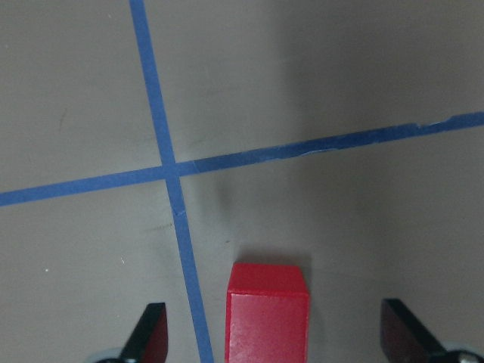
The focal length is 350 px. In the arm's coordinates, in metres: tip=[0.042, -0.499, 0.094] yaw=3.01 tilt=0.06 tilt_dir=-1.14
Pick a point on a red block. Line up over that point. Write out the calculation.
Red block: at (268, 295)
Where the gripper would land: (266, 254)
Gap right in the picture ≈ 0.000 m
Gap up in the picture ≈ -0.012 m
Picture right, in the arm's axes = (cos(yaw), sin(yaw)) = (cos(3.01), sin(3.01)) = (-0.991, 0.131)
Picture up, in the arm's axes = (-sin(yaw), cos(yaw)) = (-0.131, -0.991)
Move = gap right × picture right + gap up × picture up = 0.000 × (-0.991, 0.131) + (-0.012) × (-0.131, -0.991) = (0.002, 0.012) m
Goal = tip + move = (0.042, -0.499) + (0.002, 0.012) = (0.044, -0.487) m
Length of the move = √(0.002² + 0.012²) = 0.012 m
Lined up before the move (within 0.02 m)? 0.012 < 0.02, so yes
